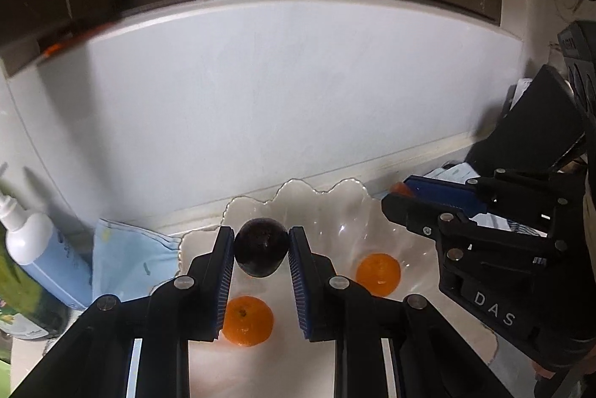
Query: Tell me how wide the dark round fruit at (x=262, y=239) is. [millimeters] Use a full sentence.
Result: The real-world width of the dark round fruit at (x=262, y=239) is close to 24 millimeters.
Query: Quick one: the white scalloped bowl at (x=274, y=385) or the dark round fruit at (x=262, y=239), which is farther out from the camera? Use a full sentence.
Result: Comparing the white scalloped bowl at (x=274, y=385) and the dark round fruit at (x=262, y=239), the more distant object is the white scalloped bowl.
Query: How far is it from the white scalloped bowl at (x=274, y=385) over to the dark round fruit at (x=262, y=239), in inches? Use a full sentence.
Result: The Euclidean distance from the white scalloped bowl at (x=274, y=385) to the dark round fruit at (x=262, y=239) measures 6.4 inches.
